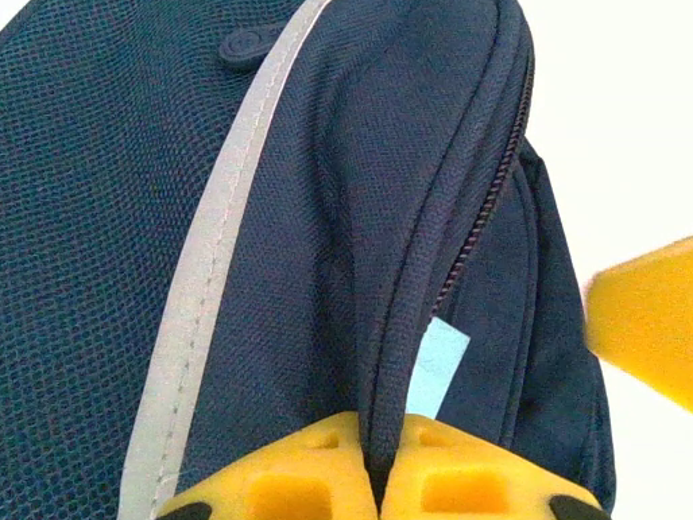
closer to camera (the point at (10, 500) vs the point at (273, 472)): The point at (273, 472).
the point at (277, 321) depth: 0.11 m.
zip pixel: (483, 214)
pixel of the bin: Bin not found.
